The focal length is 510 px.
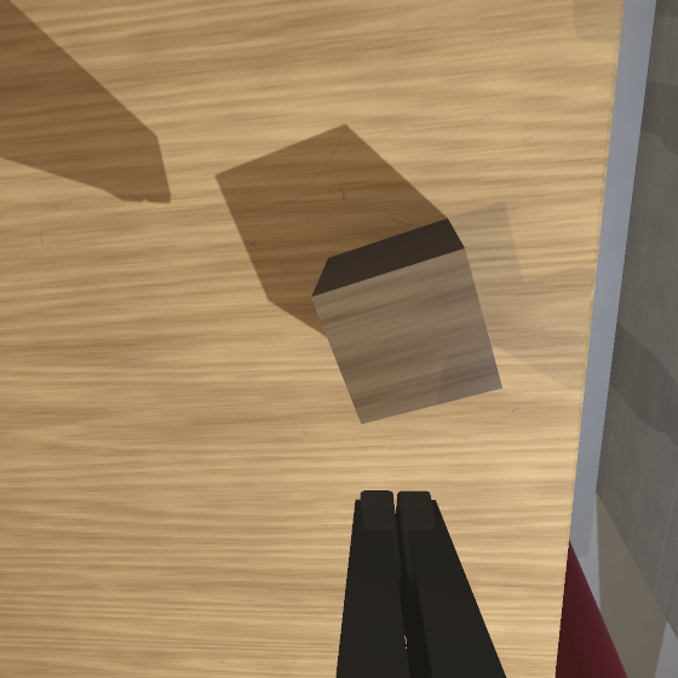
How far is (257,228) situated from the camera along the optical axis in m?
0.169

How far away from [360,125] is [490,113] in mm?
38

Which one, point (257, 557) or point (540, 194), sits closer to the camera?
point (540, 194)

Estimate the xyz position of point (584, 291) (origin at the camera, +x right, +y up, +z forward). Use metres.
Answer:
(0.080, 0.016, 0.168)

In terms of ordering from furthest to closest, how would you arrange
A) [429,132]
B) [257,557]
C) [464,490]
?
[257,557] → [464,490] → [429,132]

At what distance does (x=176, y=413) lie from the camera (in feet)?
0.661

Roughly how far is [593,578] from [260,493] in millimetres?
1186

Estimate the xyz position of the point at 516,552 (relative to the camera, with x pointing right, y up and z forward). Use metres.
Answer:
(0.074, -0.089, 0.214)

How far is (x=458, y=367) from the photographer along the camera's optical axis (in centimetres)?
13.8

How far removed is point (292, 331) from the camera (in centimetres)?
18.3

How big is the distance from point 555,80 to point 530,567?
18.5 centimetres

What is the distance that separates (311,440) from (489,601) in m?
0.112

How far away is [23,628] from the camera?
26.4cm

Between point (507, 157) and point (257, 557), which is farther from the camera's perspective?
point (257, 557)

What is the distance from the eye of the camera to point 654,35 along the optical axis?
0.718 meters

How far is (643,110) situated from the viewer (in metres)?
0.760

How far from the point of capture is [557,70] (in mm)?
144

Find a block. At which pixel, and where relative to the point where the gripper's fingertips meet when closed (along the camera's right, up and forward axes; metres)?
[406,323], offset (0.007, 0.039, 0.034)
